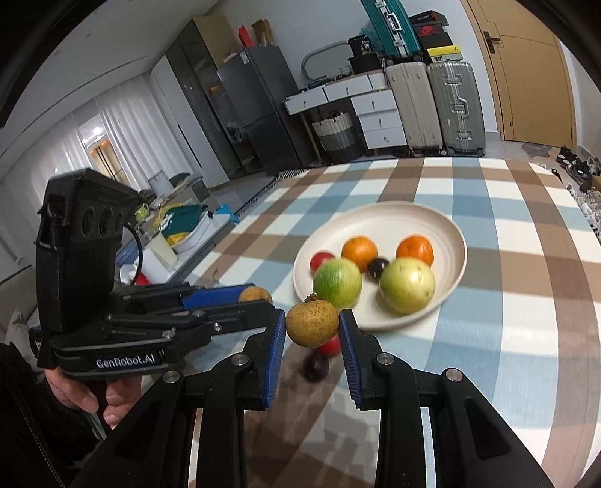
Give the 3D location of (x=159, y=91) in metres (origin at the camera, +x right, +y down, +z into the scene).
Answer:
(-2.546, -2.819, 2.409)

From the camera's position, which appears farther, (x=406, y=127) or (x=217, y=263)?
(x=406, y=127)

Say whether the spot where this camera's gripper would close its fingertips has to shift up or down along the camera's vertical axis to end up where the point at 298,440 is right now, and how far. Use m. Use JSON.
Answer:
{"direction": "down", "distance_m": 0.114}

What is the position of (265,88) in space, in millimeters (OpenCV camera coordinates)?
(-466, -1745, 1824)

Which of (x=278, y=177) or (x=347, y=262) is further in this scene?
(x=278, y=177)

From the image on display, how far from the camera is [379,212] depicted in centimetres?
32.4

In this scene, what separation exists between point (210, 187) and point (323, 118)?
8.289 ft

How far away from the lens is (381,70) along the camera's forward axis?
1.300 metres

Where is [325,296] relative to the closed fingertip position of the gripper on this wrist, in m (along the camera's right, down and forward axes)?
(0.012, -0.003, 0.085)

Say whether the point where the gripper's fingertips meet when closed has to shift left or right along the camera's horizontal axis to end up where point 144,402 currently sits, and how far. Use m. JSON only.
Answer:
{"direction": "left", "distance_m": 0.055}

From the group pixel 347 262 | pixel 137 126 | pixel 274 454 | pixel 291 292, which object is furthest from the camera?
pixel 137 126

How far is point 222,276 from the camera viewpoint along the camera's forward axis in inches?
14.96

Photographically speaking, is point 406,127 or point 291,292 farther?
point 406,127

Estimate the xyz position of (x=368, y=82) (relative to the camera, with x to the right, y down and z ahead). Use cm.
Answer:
(45.7, -144.4, 141.5)

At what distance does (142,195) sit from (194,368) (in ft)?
8.167

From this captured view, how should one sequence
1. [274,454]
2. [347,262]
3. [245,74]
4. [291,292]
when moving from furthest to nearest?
[245,74]
[291,292]
[347,262]
[274,454]

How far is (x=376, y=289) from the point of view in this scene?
24.1 cm

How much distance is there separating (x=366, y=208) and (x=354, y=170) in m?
0.248

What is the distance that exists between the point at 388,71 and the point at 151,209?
81.74 inches

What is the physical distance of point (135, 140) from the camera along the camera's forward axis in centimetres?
249.2

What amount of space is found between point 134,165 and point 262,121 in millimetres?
2297

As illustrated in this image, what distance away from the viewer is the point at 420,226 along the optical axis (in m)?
0.281

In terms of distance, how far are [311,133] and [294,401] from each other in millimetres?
2532

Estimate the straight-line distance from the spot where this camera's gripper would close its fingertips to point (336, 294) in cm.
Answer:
8.4

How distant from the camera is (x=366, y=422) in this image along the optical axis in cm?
14.5

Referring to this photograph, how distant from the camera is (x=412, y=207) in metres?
0.293

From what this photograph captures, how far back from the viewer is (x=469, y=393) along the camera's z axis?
0.175 ft
